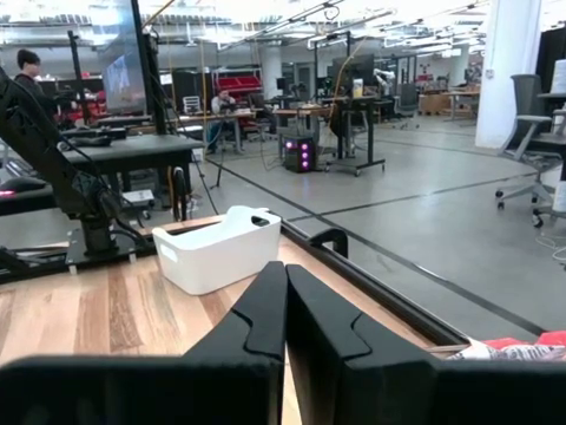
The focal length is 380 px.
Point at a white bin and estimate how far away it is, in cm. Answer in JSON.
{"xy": [209, 257], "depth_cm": 57.2}
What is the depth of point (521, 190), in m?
3.42
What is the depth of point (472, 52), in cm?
579.8
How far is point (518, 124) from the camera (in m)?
3.26
